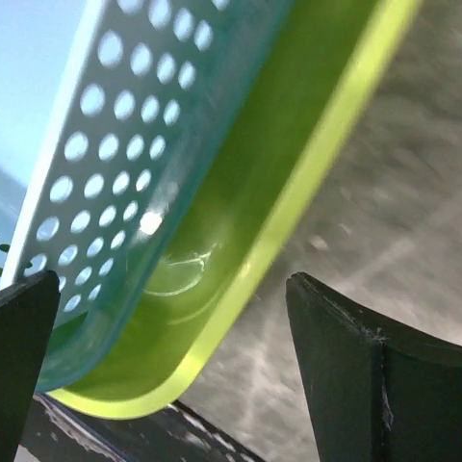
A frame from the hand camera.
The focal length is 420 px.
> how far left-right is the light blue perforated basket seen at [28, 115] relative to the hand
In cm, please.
8.3 cm to the left.
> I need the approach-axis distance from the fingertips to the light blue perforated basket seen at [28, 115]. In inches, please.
Around 4.5 in.
